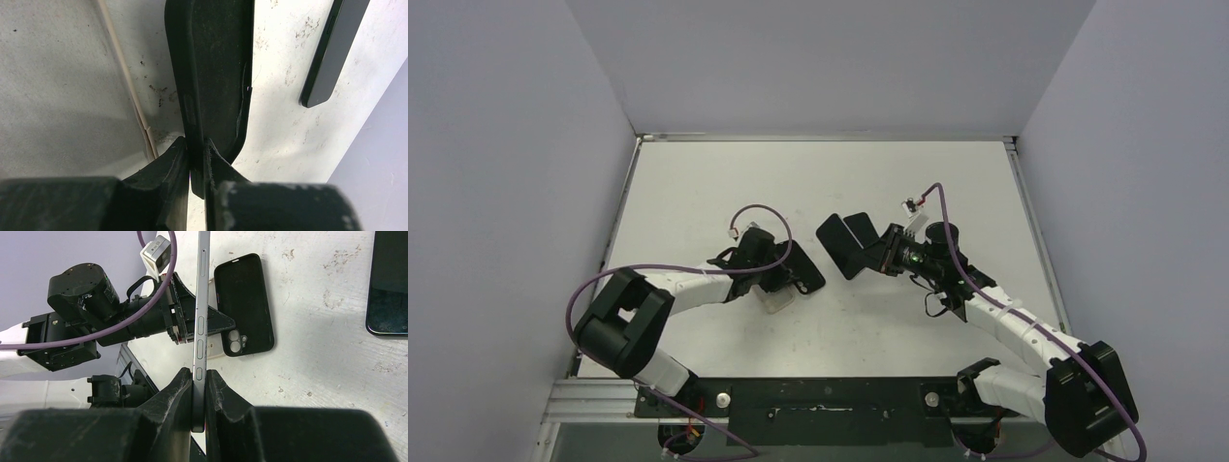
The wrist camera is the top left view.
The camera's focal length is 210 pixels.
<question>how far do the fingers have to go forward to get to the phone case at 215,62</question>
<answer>About 3.6 centimeters along the axis.</answer>
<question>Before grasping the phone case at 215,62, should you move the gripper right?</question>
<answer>yep</answer>
